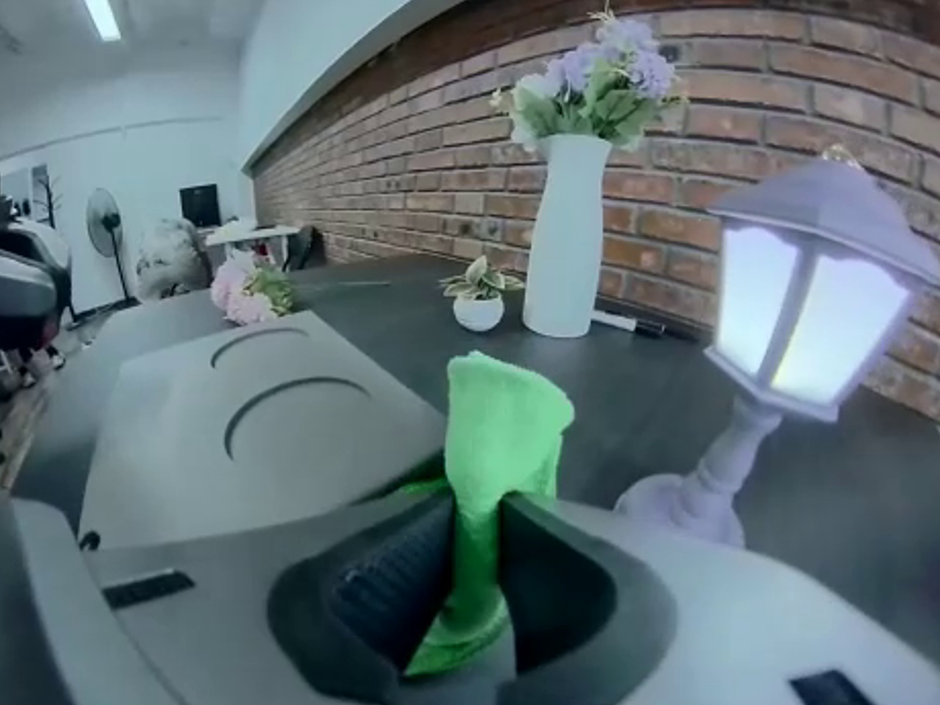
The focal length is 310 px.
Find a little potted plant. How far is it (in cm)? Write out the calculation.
Pixel: (479, 291)
Opposite edges: (458, 320), (492, 269)
Size in pixels = √((492 − 458)² + (320 − 269)²) = 61 px
True size ≈ 7.4 cm
Depth = focal length × true size / size in pixels = 310 × 7.4 / 61 = 37.6 cm
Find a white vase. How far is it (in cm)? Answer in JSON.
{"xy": [569, 221], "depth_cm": 33.3}
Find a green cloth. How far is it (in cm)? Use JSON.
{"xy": [509, 417], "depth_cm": 10.7}
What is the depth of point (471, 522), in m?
0.097
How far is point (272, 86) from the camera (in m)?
1.435
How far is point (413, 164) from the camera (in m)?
0.856
